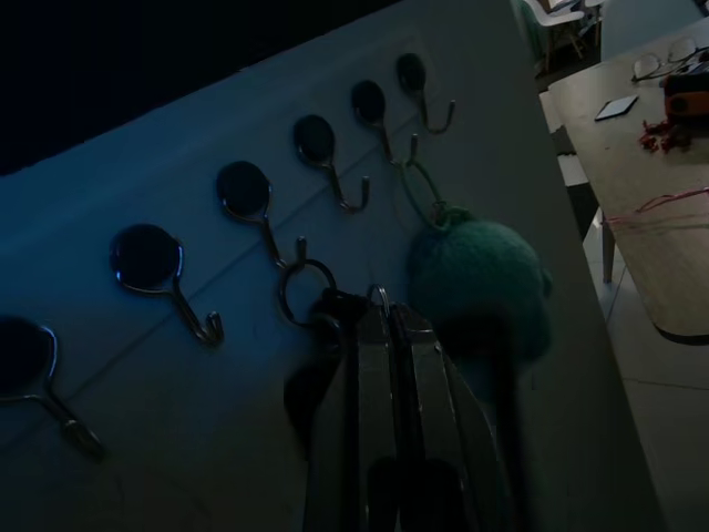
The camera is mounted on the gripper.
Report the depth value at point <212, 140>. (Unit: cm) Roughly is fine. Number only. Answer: 16
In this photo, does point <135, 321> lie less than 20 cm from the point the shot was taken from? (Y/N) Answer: Y
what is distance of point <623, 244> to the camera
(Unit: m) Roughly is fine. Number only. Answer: 0.58
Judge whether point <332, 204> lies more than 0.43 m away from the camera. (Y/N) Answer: N
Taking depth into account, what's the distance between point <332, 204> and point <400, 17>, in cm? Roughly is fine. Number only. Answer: 13
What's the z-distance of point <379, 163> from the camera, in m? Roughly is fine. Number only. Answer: 0.22
